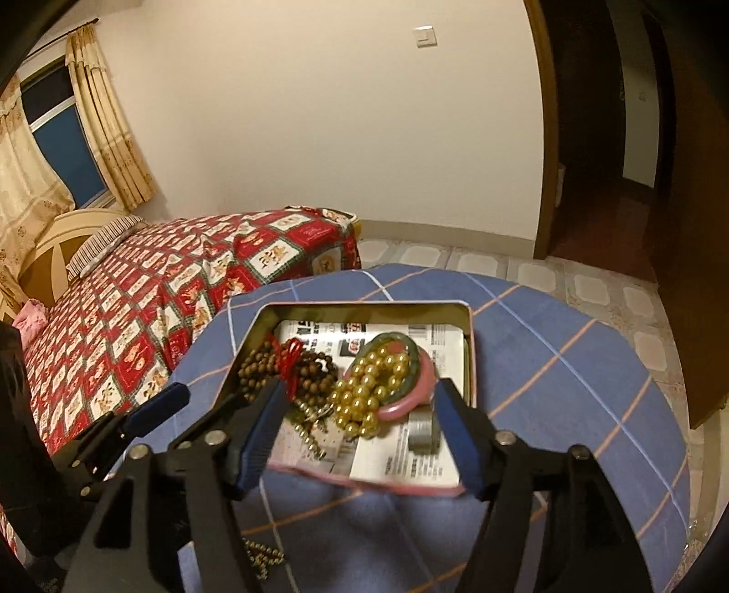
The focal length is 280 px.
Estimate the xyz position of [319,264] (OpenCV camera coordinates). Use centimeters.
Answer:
(-6.7, -8.6, 50.5)

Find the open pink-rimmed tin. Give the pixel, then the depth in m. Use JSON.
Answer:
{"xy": [469, 347], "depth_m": 0.204}

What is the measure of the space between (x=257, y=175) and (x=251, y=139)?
26.9cm

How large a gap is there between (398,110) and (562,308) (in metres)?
1.16

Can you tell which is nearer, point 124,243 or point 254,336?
point 254,336

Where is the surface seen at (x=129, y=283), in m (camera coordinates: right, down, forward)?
(-0.684, -0.083, 0.636)

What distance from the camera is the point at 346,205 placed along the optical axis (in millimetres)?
1517

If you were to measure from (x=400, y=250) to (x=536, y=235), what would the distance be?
0.73 meters

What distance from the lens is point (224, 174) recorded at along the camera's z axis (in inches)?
68.48

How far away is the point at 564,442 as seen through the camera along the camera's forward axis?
15.0 centimetres

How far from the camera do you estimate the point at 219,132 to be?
1459 mm

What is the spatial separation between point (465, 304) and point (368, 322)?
0.10 meters

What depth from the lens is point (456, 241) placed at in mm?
1355

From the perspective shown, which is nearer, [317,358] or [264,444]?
[264,444]

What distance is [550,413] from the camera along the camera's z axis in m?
0.17

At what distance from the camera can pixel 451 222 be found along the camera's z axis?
1299 mm

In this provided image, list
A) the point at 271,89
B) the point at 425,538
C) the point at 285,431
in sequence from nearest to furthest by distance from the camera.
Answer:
the point at 425,538 < the point at 285,431 < the point at 271,89

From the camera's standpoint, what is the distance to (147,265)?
68.3 cm
